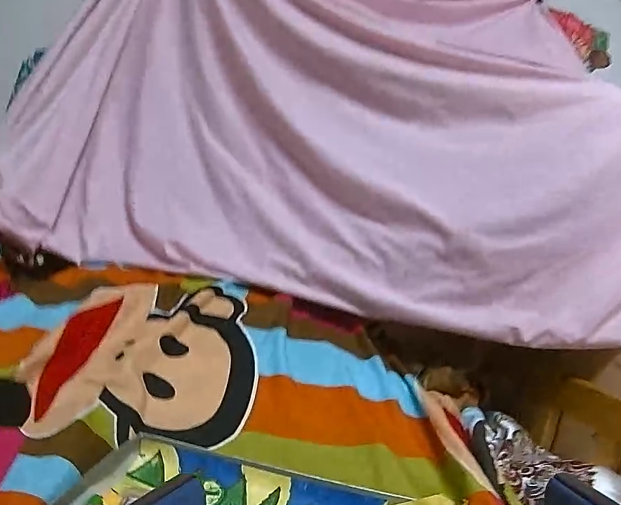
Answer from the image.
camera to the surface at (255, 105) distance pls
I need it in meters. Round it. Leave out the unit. 0.95
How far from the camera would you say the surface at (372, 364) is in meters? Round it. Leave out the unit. 0.72
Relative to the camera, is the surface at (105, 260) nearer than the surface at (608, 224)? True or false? False
